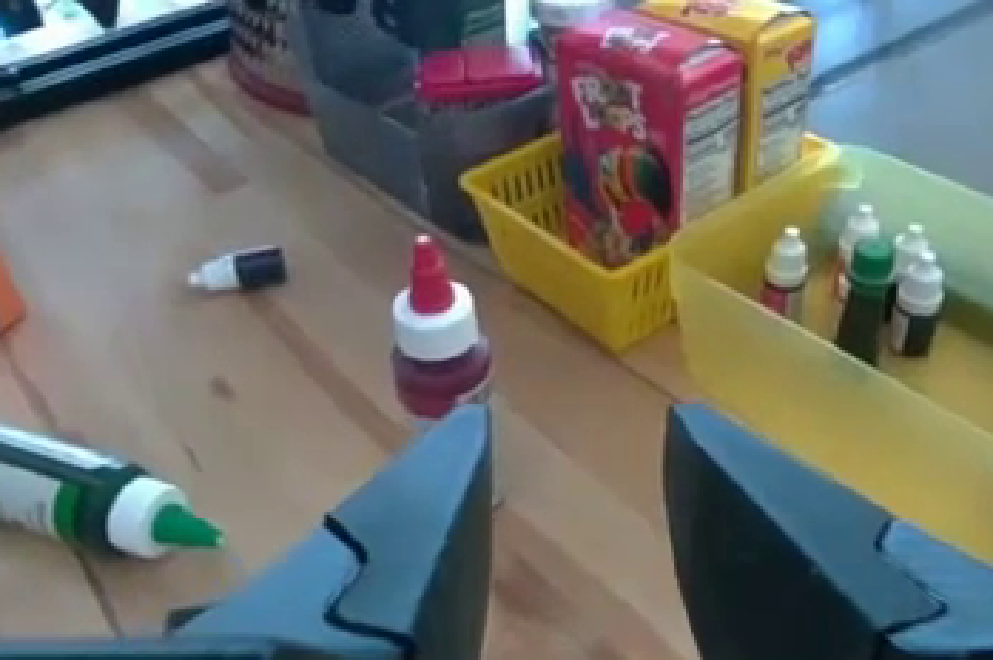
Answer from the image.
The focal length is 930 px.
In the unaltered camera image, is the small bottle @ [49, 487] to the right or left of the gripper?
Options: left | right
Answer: left
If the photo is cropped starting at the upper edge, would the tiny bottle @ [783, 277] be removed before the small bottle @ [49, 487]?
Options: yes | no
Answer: yes
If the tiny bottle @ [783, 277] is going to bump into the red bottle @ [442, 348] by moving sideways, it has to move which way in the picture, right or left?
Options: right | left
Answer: left
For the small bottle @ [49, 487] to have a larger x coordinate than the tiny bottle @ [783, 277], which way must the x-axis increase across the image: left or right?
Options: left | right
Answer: left
